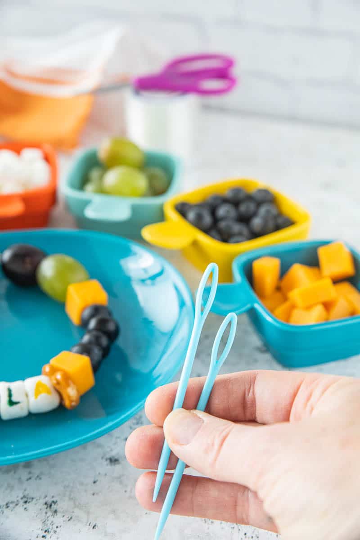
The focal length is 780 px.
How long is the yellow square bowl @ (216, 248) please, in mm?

107 millimeters

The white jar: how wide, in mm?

63 millimeters

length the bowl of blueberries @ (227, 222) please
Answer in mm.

108 millimeters

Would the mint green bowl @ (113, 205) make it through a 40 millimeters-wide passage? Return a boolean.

false

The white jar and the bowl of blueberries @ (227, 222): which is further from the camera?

the white jar

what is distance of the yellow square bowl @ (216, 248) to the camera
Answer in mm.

480 millimeters

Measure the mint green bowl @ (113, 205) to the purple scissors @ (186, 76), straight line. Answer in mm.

170 millimeters

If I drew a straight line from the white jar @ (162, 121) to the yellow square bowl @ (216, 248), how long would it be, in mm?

202 millimeters

